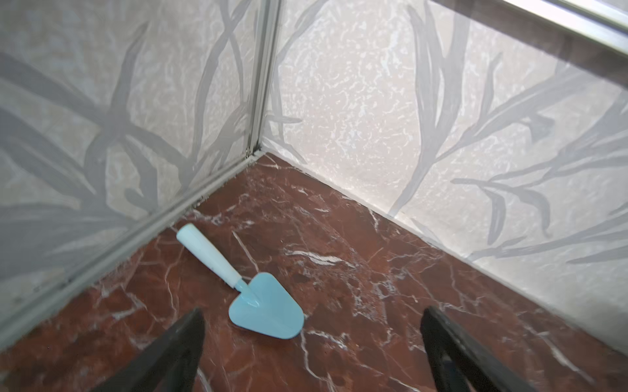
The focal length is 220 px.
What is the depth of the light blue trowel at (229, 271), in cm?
27.8
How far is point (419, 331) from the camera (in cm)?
34.0
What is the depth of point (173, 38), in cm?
29.3
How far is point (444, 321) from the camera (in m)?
0.08
